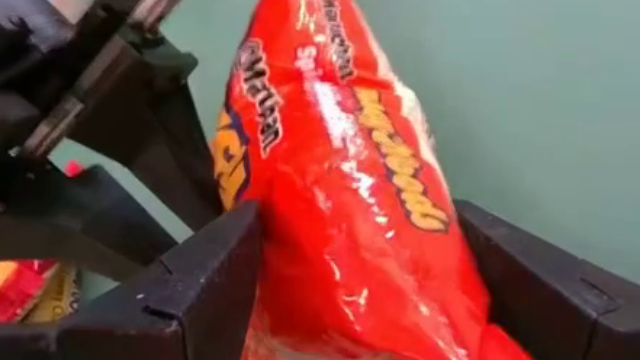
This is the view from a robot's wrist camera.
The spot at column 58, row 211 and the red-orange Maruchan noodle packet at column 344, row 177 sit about 4.2 inches from each other.
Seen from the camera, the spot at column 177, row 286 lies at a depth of 2.7 inches.
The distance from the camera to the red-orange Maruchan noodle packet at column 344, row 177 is 3.8 inches.
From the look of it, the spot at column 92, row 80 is 5.7 inches from the camera.
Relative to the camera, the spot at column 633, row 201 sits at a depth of 4.7 inches.
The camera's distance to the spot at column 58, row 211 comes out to 6.0 inches.
